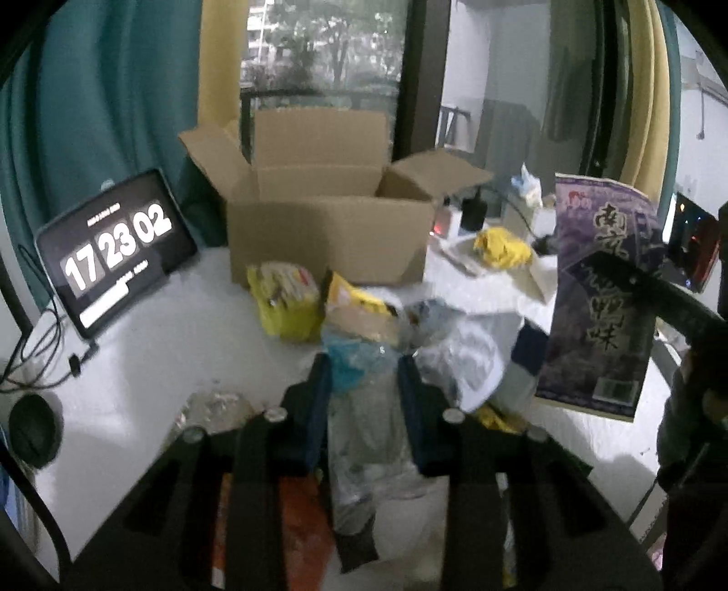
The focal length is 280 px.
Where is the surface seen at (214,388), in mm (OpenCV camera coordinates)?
(-145, 93, 236)

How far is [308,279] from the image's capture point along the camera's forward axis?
0.298m

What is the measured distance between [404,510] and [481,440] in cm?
16.2

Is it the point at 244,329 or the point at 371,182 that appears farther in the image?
the point at 371,182

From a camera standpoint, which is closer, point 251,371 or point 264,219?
point 251,371

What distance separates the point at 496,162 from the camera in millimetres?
640

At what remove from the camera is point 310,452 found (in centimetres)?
7.0

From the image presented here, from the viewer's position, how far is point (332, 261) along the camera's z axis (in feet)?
1.127

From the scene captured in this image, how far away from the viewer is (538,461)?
0.173 ft

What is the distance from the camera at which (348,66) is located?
42.2 cm

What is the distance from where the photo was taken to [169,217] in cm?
35.4

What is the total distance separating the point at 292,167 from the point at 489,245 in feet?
1.259

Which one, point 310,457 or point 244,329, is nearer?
point 310,457

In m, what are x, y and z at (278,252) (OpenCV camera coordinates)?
(-0.100, -0.050, 0.321)

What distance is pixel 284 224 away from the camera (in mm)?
309

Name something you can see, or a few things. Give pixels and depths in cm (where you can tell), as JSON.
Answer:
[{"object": "open cardboard box", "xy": [328, 237], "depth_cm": 32.8}, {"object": "clear packet", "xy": [364, 428]}]

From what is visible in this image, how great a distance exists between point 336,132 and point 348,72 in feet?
0.476

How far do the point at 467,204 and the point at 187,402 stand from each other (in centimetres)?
55.2
